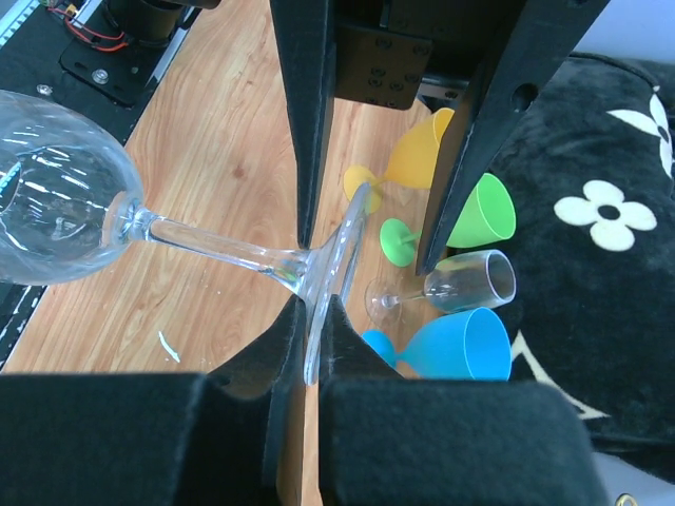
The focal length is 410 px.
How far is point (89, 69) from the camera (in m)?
0.39
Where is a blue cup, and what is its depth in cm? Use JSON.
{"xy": [481, 337], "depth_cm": 44.8}
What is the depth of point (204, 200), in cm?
43.9
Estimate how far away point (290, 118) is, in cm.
14.9
